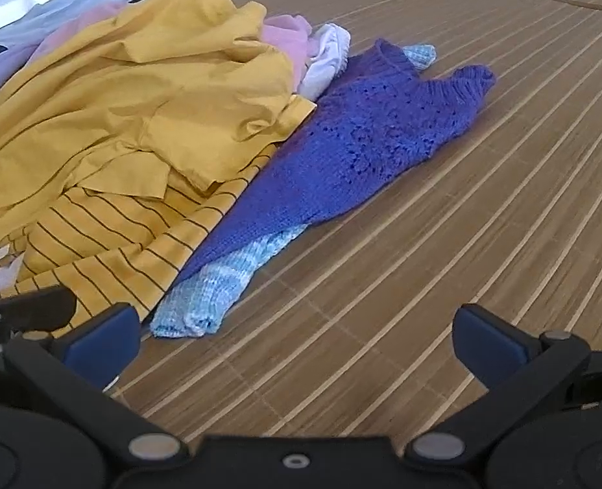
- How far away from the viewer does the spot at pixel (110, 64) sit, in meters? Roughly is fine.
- around 0.33 meters
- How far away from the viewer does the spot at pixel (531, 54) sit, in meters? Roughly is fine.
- around 0.47 meters
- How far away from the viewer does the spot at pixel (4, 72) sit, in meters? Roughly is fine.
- around 0.59 meters
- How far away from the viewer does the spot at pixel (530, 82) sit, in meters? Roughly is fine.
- around 0.42 meters
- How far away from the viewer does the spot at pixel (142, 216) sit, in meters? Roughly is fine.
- around 0.32 meters
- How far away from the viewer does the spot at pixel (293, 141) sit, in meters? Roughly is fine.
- around 0.33 meters
